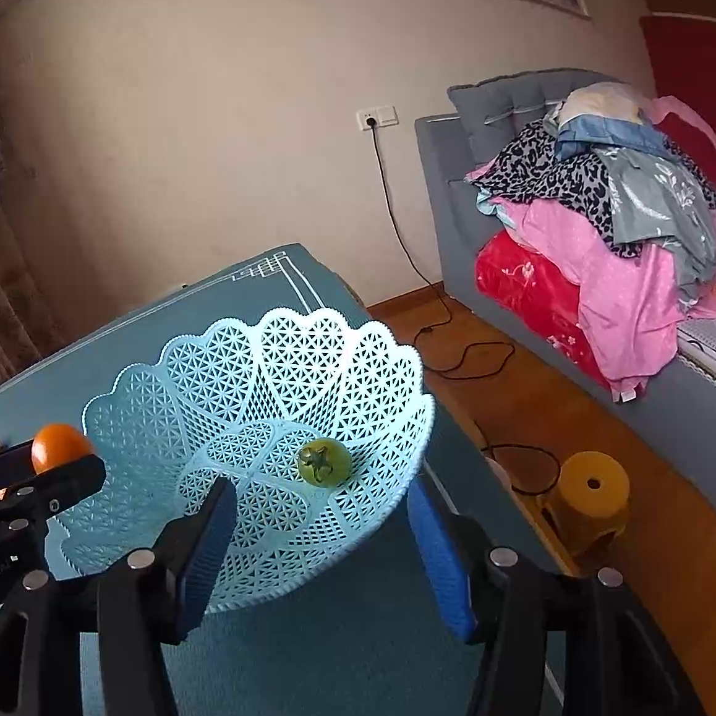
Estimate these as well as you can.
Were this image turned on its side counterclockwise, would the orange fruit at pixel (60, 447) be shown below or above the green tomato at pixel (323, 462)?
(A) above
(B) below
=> B
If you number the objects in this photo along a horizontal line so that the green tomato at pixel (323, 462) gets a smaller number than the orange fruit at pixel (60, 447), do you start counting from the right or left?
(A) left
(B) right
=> B
